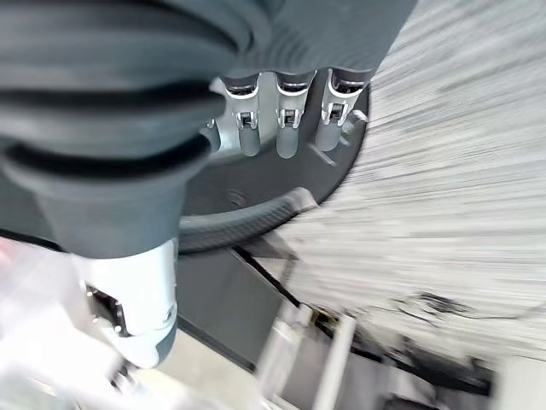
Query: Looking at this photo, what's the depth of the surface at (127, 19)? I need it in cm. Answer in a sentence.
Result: In camera coordinates, the surface at (127, 19) has a depth of 4.2 cm.
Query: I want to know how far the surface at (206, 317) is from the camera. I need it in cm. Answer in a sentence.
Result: In camera coordinates, the surface at (206, 317) has a depth of 108.2 cm.
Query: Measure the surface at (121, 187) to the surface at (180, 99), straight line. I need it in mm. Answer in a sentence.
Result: Going straight from the surface at (121, 187) to the surface at (180, 99) covers 23 mm.
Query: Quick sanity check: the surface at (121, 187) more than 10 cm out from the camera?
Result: no
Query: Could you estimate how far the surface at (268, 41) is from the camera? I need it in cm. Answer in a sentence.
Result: Measured from the camera, the surface at (268, 41) is 6.7 cm away.
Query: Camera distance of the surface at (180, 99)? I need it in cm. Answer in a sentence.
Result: The distance from the camera to the surface at (180, 99) is 5.8 cm.
